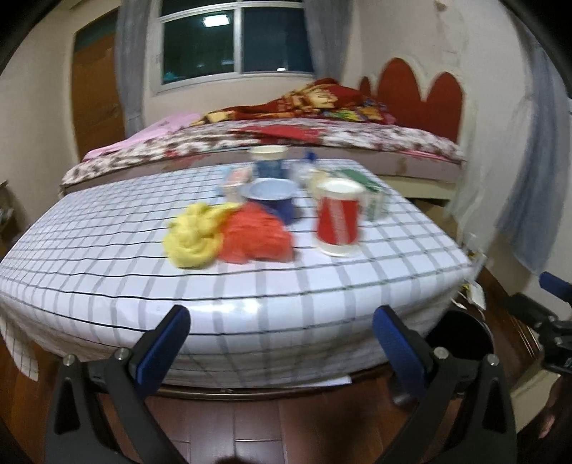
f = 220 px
point (286, 290) distance to camera (millimetres) ... 224
which nearer point (413, 278) or point (446, 134) ... point (413, 278)
point (159, 85) farther than point (304, 280) by (millimetres) ... 1273
camera-nearest of point (113, 196) and point (302, 420) ... point (302, 420)
distance from point (286, 290) to point (113, 196) (millimetres) ... 583
